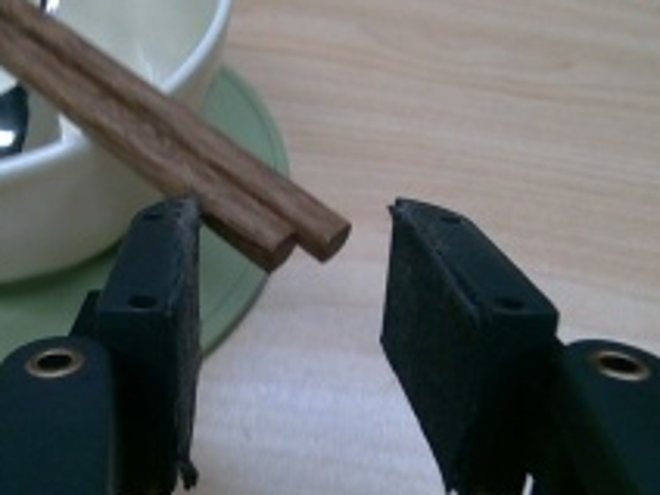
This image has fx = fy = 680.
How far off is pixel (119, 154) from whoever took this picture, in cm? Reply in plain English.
Relative to the camera, pixel (119, 154) sits at a depth of 10.5cm.
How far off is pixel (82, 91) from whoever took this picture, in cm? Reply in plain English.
Relative to the camera, pixel (82, 91) sits at a depth of 11.1cm.
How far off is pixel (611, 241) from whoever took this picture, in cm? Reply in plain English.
Relative to the camera, pixel (611, 241) sits at a depth of 20.8cm.
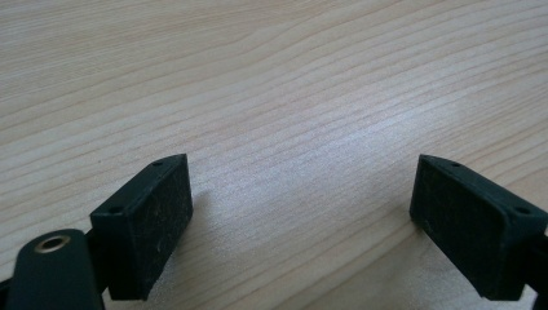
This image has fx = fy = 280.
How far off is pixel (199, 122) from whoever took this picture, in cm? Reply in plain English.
Relative to the camera, pixel (199, 122) sits at a depth of 12.2cm.
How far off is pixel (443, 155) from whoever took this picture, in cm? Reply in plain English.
Relative to the camera, pixel (443, 155) sits at a depth of 11.5cm.
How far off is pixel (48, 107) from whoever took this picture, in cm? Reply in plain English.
Relative to the camera, pixel (48, 107) sits at a depth of 12.5cm.
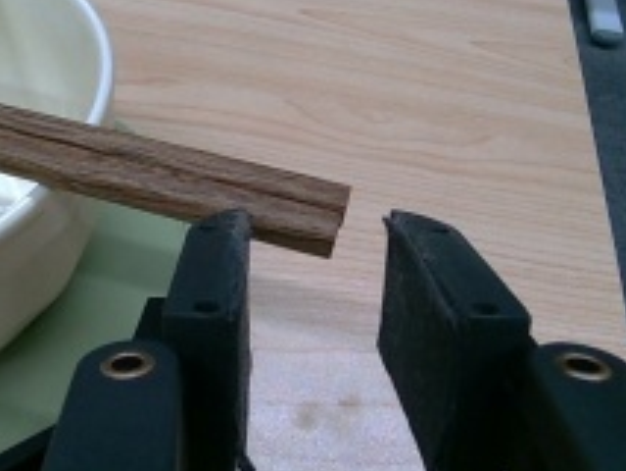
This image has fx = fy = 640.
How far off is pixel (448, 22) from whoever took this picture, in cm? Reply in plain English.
Relative to the camera, pixel (448, 22) sits at a depth of 28.9cm.
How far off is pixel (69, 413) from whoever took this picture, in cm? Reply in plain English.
Relative to the camera, pixel (69, 413) sits at a depth of 6.0cm.
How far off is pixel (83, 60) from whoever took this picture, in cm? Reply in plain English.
Relative to the camera, pixel (83, 60) sits at a depth of 15.0cm.
